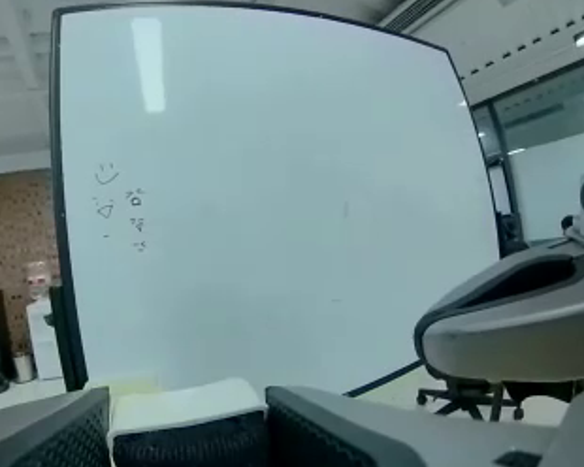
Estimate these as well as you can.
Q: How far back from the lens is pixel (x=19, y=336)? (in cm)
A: Roughly 203.3 centimeters from the viewpoint.
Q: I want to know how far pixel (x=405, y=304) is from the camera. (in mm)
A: That's 673 millimeters.
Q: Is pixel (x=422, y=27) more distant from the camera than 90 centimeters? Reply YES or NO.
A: YES
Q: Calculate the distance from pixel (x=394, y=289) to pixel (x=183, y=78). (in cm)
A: 62.3 centimeters
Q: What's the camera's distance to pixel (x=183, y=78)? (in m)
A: About 0.474 meters from the camera.
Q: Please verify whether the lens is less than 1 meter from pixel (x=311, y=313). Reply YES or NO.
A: YES
